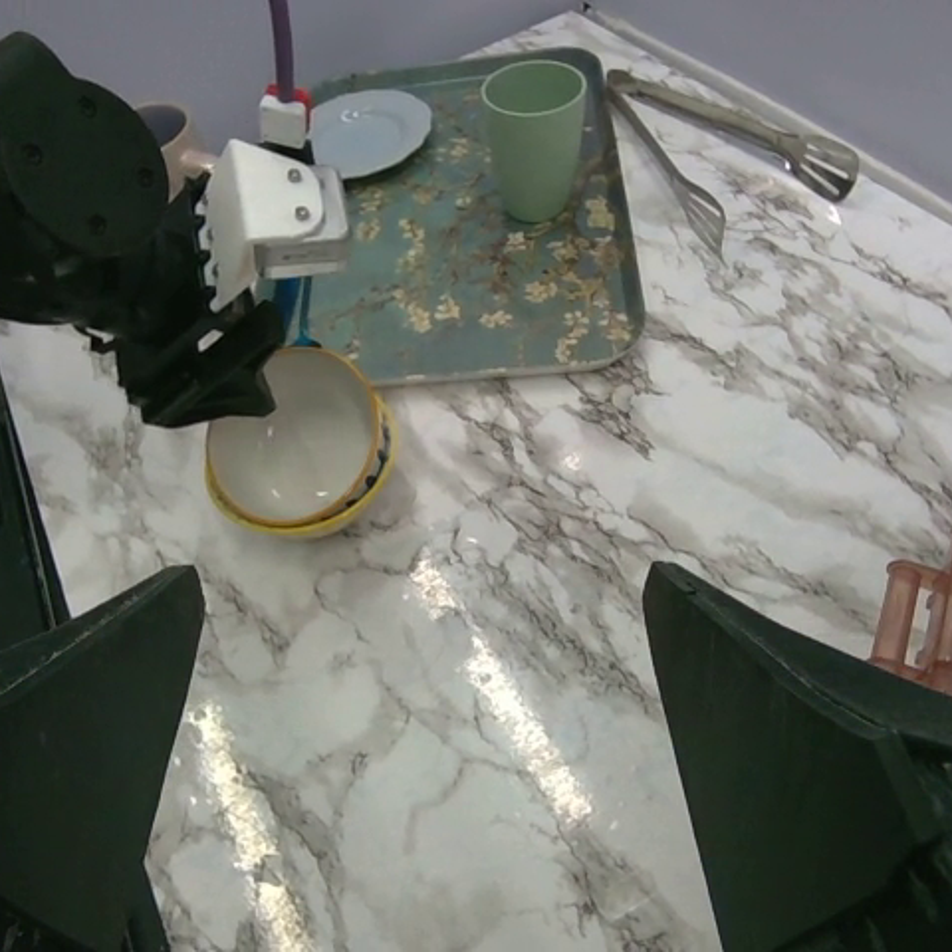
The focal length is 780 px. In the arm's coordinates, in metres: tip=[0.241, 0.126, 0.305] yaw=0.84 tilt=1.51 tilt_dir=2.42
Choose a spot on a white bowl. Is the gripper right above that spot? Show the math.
White bowl: at (290, 467)
Where the gripper would land: (511, 870)
Gap right in the image ≈ -0.138 m
Gap up in the image ≈ 0.253 m
Image right, in the arm's axes = (cos(yaw), sin(yaw)) = (cos(0.84), sin(0.84)) = (0.667, 0.745)
Image up, in the arm's axes = (-sin(yaw), cos(yaw)) = (-0.745, 0.667)
Move = gap right × image right + gap up × image up = -0.138 × (0.667, 0.745) + 0.253 × (-0.745, 0.667) = (-0.281, 0.066) m
New position = tip + move = (0.241, 0.126) + (-0.281, 0.066) = (-0.040, 0.192) m
Length of the move = √((-0.281)² + 0.066²) = 0.289 m
Lined up (within 0.02 m)? 0.289 ≥ 0.02, so no
